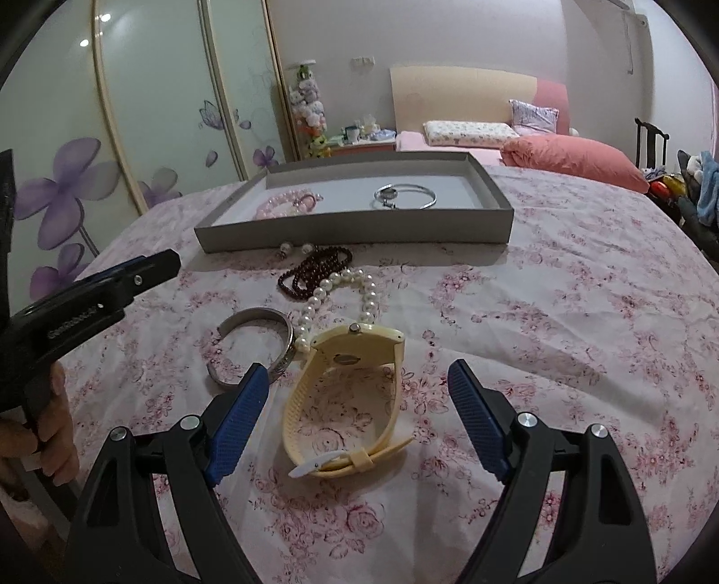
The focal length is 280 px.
If I'm looking through this camera, how far away is point [406, 251]?
A: 2463 millimeters
B: 1122 millimeters
C: 232 millimeters
D: 511 millimeters

C

What's the distance to point [346, 82] from the camera position?
A: 3618 millimeters
B: 7656 millimeters
C: 1710 millimeters

C

Point [472, 387] vs point [321, 90]: is the first one farther from the camera?
A: No
B: Yes

A

How far is point [406, 251] located from point [346, 82]?
A: 3180 millimeters
B: 2181 millimeters

B

Identify whichever of point [539, 204] and point [459, 188] lies farther from the camera.
A: point [459, 188]
B: point [539, 204]

A

